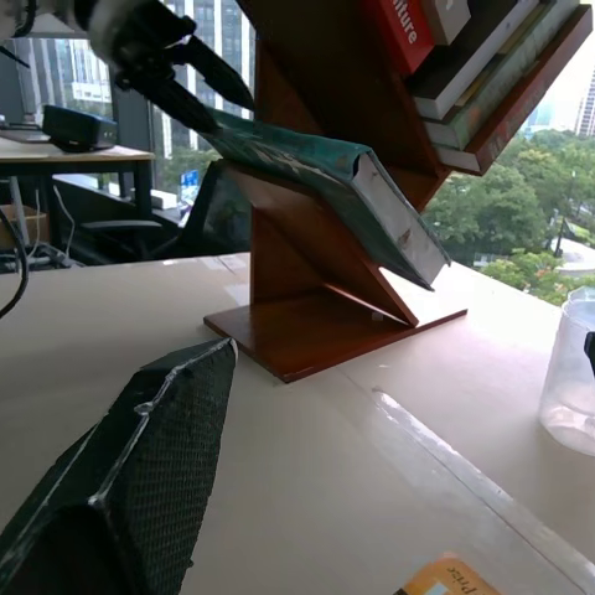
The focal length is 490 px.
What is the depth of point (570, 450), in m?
0.38
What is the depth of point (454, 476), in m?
0.34
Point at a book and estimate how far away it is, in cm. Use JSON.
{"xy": [472, 160], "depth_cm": 39.1}
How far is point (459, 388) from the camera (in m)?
0.45
